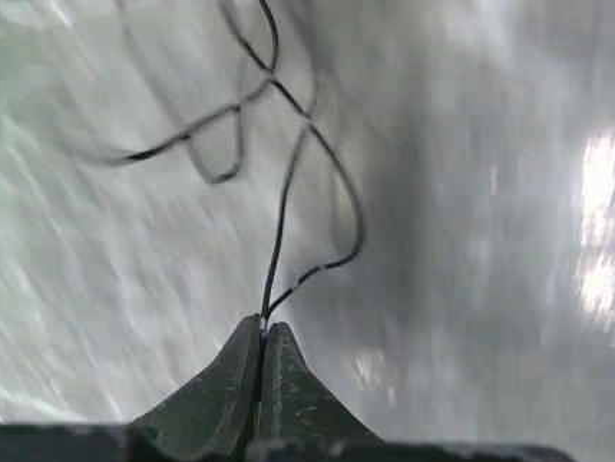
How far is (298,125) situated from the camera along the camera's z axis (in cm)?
15.7

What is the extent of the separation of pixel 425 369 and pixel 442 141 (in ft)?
0.214

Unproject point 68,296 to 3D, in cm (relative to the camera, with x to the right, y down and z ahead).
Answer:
(-8.3, 2.3, 19.0)

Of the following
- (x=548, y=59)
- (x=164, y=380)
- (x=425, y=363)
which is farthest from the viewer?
(x=164, y=380)

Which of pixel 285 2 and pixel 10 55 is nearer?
pixel 285 2

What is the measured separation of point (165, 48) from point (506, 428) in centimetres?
14.7

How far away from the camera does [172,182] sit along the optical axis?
17.1cm

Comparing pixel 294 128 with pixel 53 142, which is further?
pixel 53 142

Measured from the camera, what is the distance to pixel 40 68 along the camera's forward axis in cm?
17.4

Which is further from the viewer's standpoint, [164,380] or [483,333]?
[164,380]

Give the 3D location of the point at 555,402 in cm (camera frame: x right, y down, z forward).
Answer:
(6.9, 4.8, 15.5)

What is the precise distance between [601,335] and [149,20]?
151mm

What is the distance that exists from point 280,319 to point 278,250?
0.022 metres

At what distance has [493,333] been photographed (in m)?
0.155

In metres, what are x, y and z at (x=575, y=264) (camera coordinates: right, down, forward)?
(0.069, 0.009, 0.146)

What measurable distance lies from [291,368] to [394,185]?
0.220ft

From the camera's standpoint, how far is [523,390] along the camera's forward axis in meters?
0.157

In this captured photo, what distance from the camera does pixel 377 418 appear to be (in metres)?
0.170

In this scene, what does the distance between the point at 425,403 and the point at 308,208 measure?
67mm

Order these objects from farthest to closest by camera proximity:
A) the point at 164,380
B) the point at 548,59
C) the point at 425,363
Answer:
the point at 164,380
the point at 425,363
the point at 548,59

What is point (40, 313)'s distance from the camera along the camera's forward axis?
0.195 m

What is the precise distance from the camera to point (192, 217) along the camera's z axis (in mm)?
172

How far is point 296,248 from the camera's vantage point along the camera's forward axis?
0.165m
